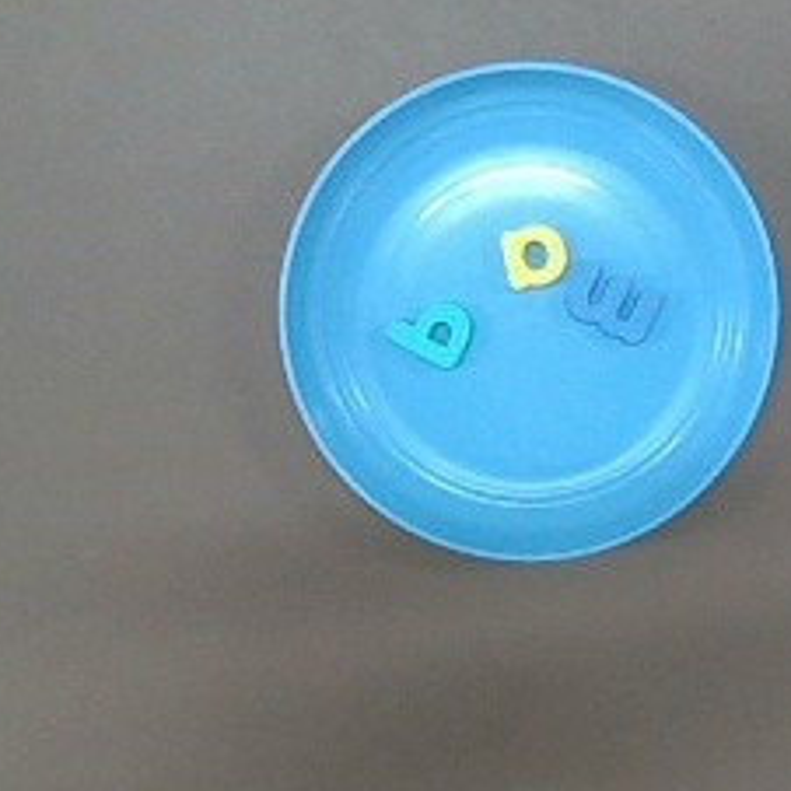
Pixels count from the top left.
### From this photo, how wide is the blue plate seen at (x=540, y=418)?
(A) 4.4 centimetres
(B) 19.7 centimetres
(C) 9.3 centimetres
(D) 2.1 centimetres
B

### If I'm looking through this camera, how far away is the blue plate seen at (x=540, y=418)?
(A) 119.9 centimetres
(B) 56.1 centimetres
B

